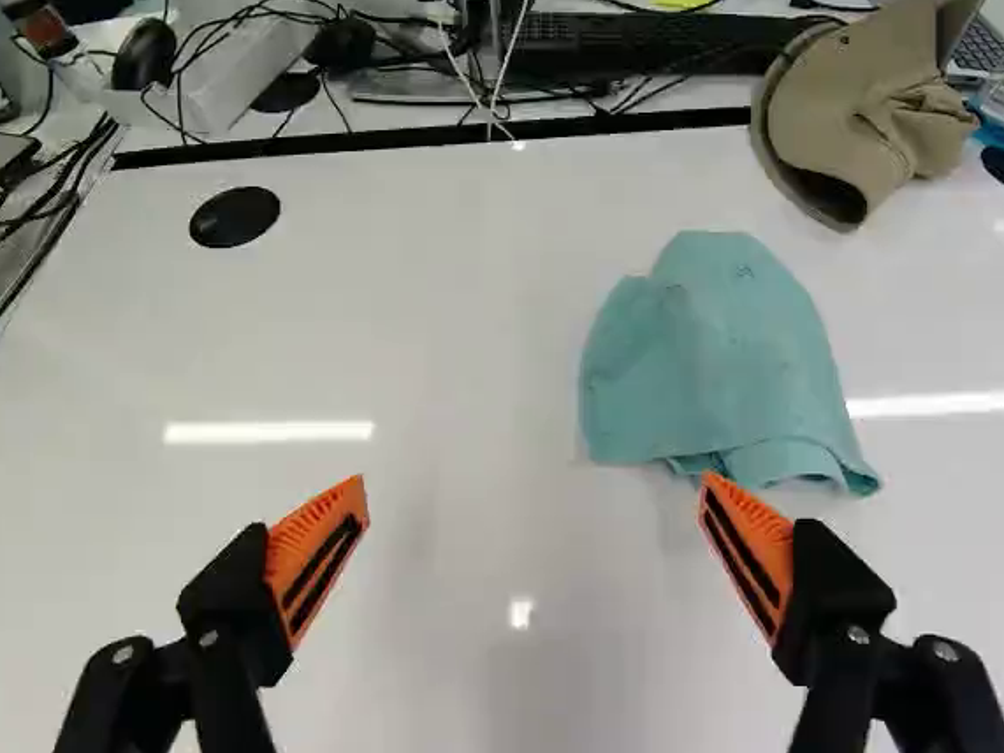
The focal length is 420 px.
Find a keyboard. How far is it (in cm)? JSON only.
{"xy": [565, 46], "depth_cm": 46.4}
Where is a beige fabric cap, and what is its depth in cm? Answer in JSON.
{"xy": [857, 113], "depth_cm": 40.3}
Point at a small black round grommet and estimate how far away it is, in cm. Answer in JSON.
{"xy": [236, 217], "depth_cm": 40.5}
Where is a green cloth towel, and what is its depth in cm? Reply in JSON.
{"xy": [709, 372], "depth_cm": 25.4}
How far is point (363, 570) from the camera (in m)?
0.250
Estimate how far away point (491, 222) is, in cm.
39.2
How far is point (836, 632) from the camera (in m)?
0.104
